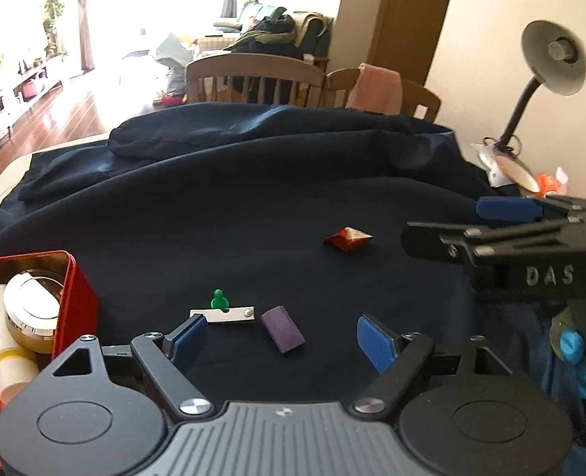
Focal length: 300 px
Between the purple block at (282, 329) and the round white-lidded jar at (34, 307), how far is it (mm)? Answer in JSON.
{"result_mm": 204}
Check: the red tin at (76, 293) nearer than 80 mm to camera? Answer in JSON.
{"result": false}
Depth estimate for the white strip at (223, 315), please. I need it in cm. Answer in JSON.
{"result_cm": 23.8}
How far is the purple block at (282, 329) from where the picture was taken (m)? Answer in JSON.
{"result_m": 0.232}
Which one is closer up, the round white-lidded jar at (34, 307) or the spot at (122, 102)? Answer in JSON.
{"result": "round white-lidded jar at (34, 307)"}
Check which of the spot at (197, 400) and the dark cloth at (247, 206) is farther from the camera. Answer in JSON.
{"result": "dark cloth at (247, 206)"}
